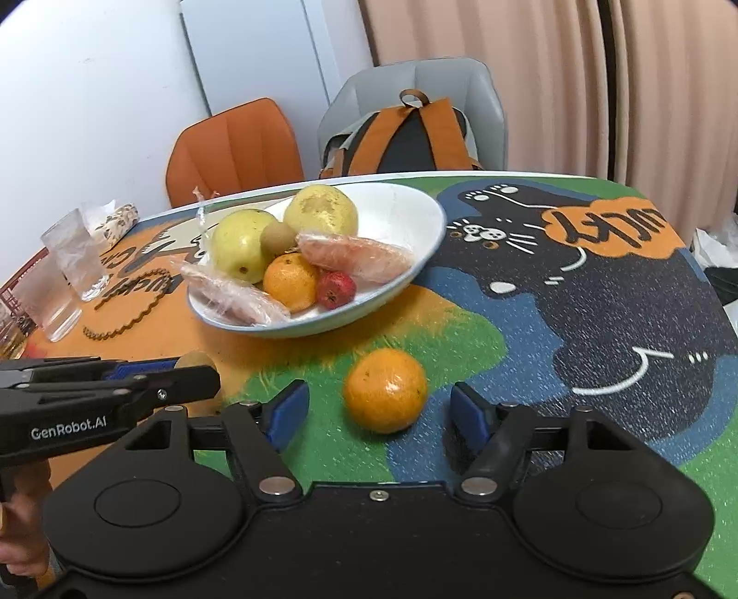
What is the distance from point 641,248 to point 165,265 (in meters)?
0.529

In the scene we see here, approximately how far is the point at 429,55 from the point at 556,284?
1372 millimetres

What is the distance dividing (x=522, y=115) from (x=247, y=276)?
1374mm

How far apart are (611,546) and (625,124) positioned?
157.0 centimetres

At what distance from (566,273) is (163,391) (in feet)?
0.854

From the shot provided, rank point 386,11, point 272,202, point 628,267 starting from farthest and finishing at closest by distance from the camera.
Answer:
point 386,11 > point 272,202 > point 628,267

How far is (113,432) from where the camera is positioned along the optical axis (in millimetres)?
95

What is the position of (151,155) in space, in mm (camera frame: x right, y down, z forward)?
(-746, -489, 872)

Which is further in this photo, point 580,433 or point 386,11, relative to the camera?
point 386,11

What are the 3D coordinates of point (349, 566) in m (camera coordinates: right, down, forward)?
(-0.004, 0.038, 0.039)

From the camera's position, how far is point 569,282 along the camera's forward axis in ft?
0.717

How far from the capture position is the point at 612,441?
69 mm

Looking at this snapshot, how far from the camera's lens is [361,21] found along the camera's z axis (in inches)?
41.60

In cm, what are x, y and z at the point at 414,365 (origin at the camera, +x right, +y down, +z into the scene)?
(1.6, 2.8, 15.5)

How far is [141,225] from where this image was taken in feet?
1.995

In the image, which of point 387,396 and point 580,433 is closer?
point 580,433

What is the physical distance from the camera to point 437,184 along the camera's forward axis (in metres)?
0.392

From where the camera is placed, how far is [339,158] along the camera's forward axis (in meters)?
0.703

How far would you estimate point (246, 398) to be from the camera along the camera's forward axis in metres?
0.195

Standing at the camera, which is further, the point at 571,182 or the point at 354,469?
the point at 571,182

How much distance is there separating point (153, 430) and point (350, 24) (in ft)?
4.526

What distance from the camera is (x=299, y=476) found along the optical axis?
0.493 feet

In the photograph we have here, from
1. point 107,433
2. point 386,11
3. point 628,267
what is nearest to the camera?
point 107,433
